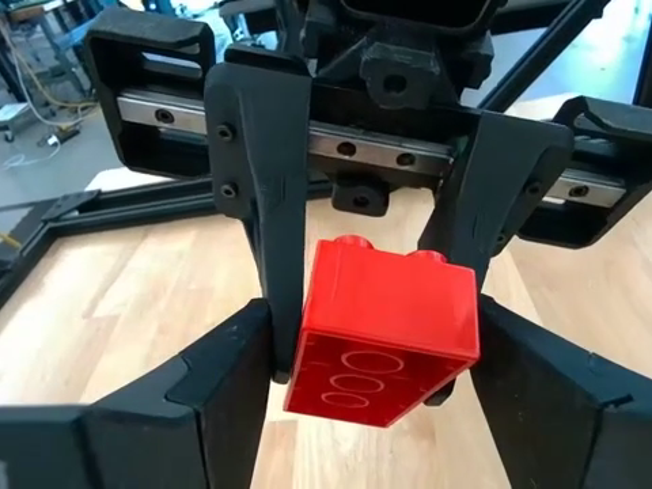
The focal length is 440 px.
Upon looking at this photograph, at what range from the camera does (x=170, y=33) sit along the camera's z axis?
5.20 inches

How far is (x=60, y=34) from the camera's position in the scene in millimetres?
4255

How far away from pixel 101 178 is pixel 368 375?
0.691m

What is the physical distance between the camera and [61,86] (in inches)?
162.27

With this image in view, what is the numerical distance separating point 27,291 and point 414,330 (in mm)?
545

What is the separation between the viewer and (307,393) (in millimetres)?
114

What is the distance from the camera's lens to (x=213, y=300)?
0.425 meters

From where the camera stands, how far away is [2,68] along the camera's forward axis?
392.8 cm

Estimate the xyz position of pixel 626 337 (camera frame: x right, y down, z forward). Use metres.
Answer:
(0.216, 0.067, 0.311)

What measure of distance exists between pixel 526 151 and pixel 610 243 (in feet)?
1.059

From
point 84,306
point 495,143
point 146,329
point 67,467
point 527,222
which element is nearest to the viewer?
point 67,467

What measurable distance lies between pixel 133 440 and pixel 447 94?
130 mm

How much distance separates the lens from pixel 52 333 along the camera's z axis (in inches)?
17.03

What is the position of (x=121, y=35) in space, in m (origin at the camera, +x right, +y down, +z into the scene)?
(-0.060, -0.061, 0.128)

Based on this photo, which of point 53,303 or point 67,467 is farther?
point 53,303

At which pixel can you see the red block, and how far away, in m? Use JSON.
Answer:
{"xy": [381, 330], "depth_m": 0.087}

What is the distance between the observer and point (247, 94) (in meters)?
0.121

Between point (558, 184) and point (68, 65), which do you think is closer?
point (558, 184)
